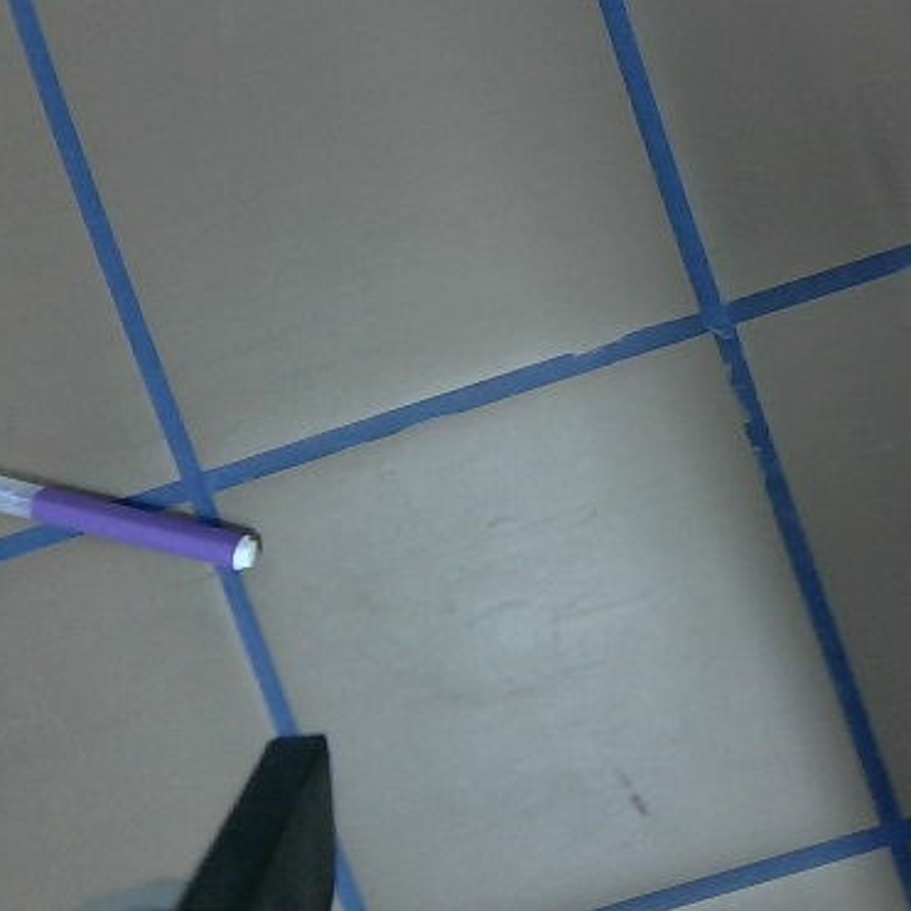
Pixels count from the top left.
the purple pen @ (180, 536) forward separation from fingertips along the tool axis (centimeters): 33
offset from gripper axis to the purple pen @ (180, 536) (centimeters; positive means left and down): (+19, +6)
